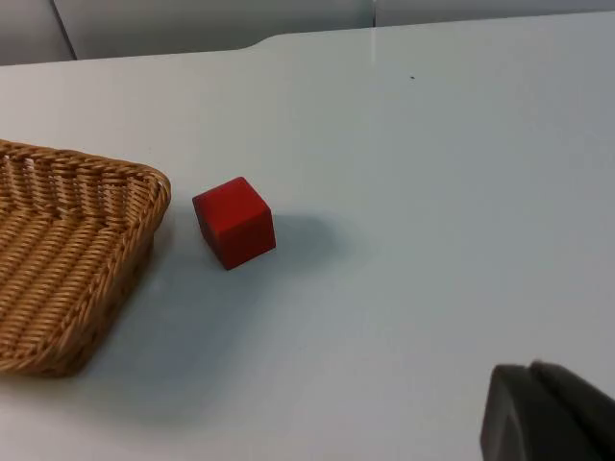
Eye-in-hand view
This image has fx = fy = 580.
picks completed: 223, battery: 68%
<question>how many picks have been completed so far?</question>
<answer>223 picks</answer>
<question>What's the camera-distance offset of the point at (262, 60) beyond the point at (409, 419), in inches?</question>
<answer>Roughly 12.5 inches farther from the camera.</answer>
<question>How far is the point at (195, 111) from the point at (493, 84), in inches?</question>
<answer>Best guess: 13.2 inches.</answer>
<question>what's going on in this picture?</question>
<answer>a red block sits on a pale table next to a brown wicker basket, with a dark gripper tip showing in the bottom right corner.</answer>
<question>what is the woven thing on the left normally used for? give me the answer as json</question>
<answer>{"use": "holding or carrying things"}</answer>
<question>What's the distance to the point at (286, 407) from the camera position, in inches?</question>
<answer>I'd estimate 16.4 inches.</answer>
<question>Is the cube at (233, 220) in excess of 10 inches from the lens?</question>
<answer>yes</answer>
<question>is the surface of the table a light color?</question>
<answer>yes, the tabletop is a pale, whitish color.</answer>
